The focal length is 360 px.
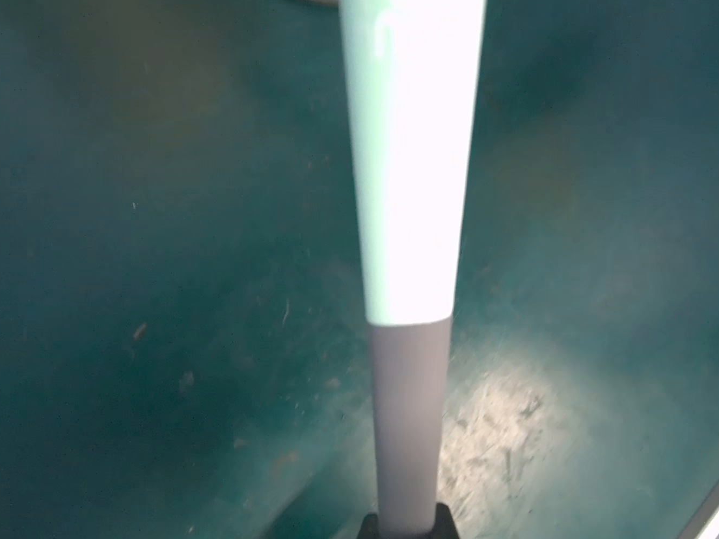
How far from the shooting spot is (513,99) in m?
0.229

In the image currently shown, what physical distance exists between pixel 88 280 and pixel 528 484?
0.249 meters

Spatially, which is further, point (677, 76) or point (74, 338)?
point (677, 76)

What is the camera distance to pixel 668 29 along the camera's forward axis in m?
0.252

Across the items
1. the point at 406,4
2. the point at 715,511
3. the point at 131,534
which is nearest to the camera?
the point at 406,4

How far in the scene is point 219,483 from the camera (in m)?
0.175

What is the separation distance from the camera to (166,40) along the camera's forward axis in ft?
0.694

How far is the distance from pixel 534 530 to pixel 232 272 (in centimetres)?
21.4

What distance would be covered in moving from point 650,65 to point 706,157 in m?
0.072

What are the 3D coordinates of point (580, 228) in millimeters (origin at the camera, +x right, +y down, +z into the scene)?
(140, -24, 219)

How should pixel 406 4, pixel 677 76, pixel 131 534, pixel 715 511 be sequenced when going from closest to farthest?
pixel 406 4, pixel 131 534, pixel 715 511, pixel 677 76

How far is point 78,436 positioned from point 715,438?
36.5 centimetres

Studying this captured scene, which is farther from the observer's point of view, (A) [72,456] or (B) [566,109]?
(B) [566,109]

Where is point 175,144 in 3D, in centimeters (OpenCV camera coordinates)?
(-9.1, -5.7, 20.2)

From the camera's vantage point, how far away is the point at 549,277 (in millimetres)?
211

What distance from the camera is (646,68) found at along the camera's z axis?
0.804 ft

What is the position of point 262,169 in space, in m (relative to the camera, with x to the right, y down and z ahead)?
(-0.050, -0.047, 0.205)

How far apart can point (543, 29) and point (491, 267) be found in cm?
15.3

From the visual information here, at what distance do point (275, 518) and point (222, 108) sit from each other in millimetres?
197

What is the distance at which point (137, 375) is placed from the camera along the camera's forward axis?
18.1 cm

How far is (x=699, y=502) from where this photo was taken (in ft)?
0.641

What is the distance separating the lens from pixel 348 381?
0.620ft

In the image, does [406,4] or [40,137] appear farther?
[40,137]
